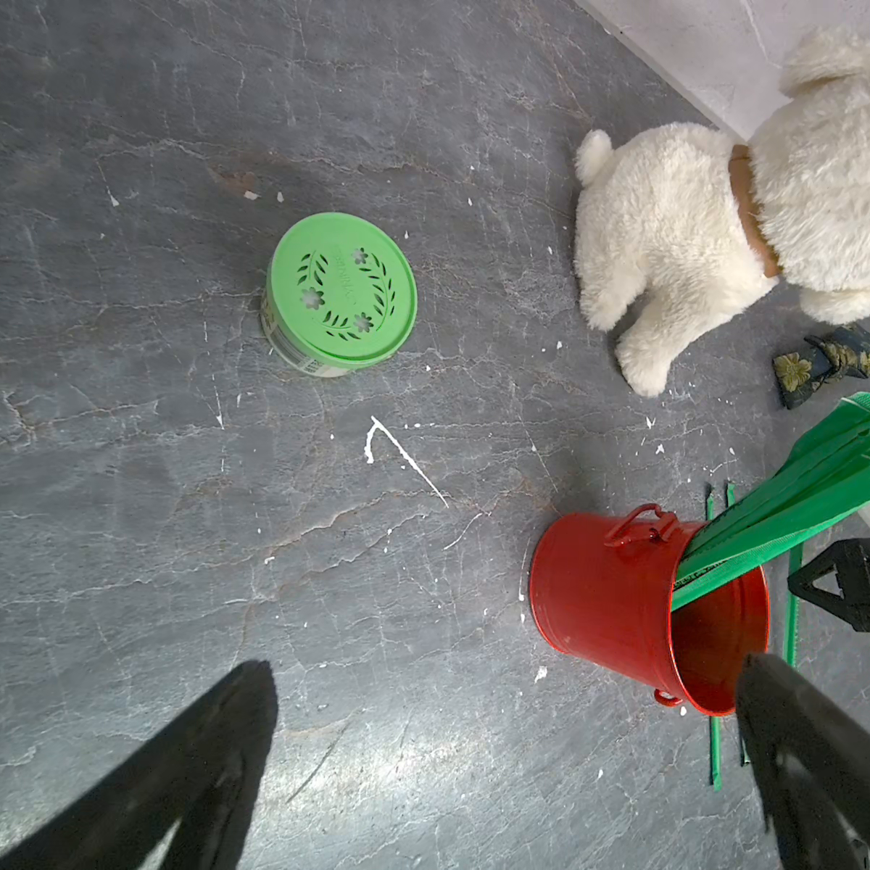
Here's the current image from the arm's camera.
Query: Does nudging the white plush dog on its right side, as the camera sees it, move it farther or closer, relative to the green-lidded jar?
a) farther b) closer
Result: b
Query: To touch the white plush dog and then the green-lidded jar, should the gripper travel to the left or right?
a) right b) left
Result: b
